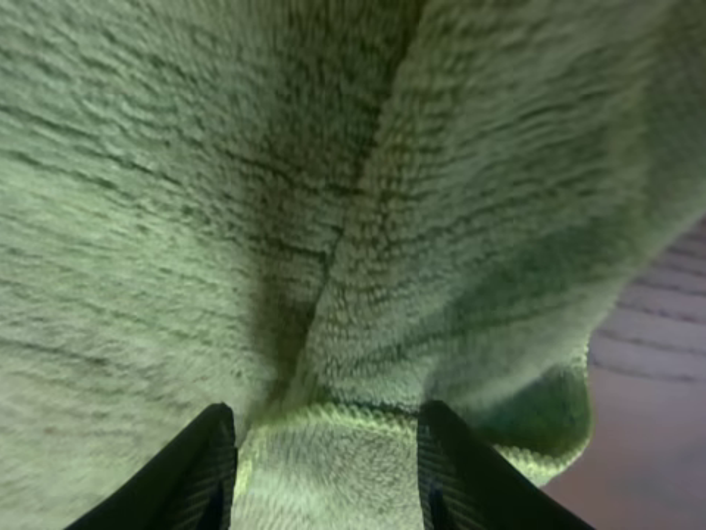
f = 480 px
### Could you estimate how far the green cloth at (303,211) is from the fingertips of the gripper? Tell me briefly.
4.5 centimetres.

